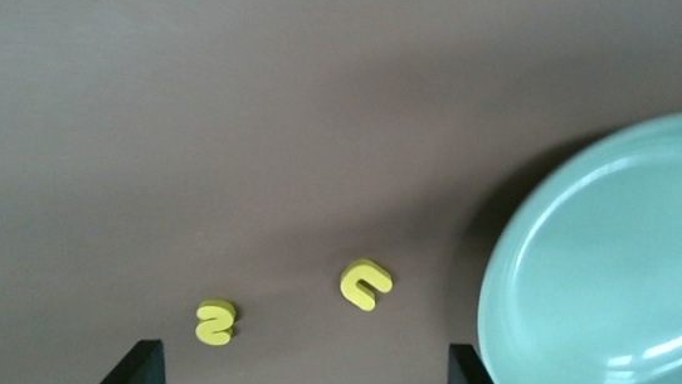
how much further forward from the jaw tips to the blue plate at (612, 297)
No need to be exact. 10 centimetres
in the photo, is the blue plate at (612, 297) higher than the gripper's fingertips yes
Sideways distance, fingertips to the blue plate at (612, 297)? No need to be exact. right by 16 centimetres
